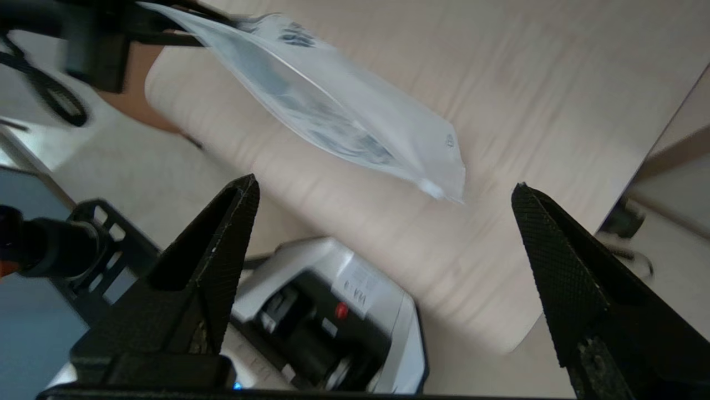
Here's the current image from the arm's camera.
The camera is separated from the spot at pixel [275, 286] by 89.9 cm.
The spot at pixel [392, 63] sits 33.5 cm from the camera.
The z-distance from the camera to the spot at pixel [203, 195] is 135.1 cm.
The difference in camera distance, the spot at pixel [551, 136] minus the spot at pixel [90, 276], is -29.5 cm.
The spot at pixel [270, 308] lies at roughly 91.7 cm from the camera.
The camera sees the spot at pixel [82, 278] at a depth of 56.6 cm.
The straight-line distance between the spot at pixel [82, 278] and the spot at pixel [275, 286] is 41.7 cm.
